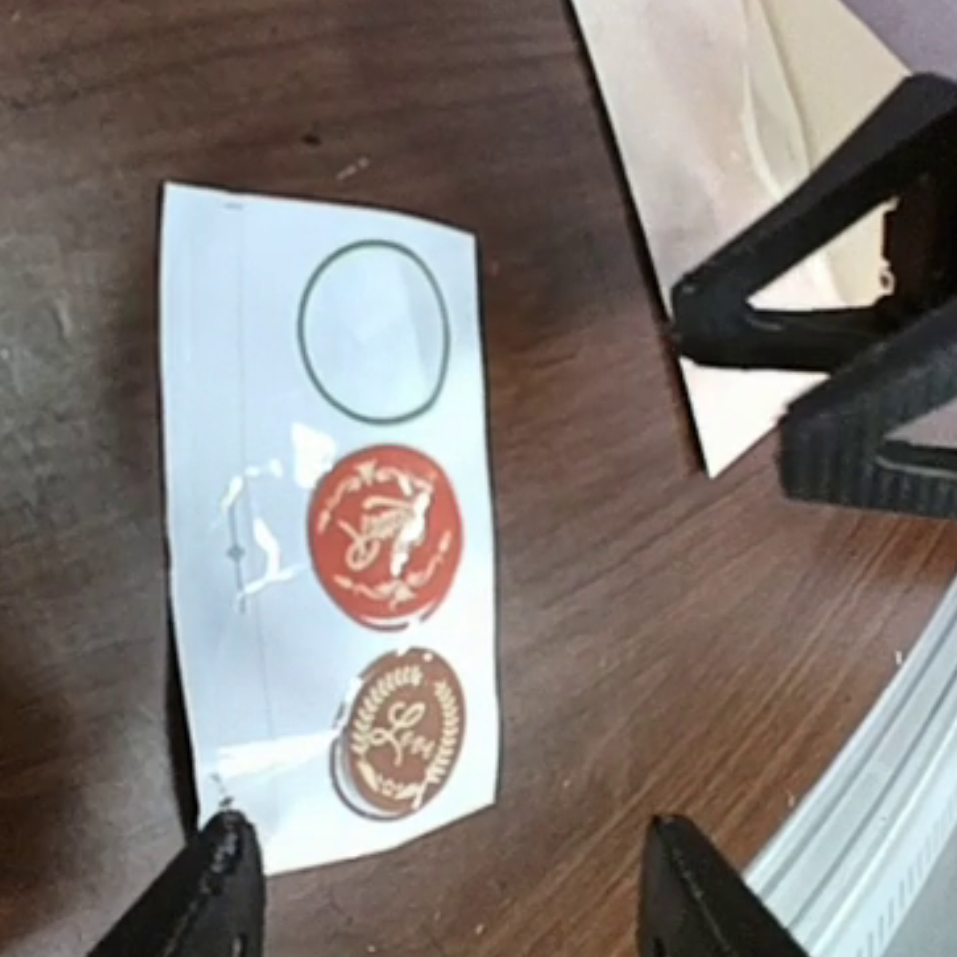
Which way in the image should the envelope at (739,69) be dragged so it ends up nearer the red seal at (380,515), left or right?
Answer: Left.
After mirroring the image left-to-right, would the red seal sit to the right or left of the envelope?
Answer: Right.
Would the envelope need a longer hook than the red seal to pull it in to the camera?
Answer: Yes.
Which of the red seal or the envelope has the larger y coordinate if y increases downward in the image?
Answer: The red seal.
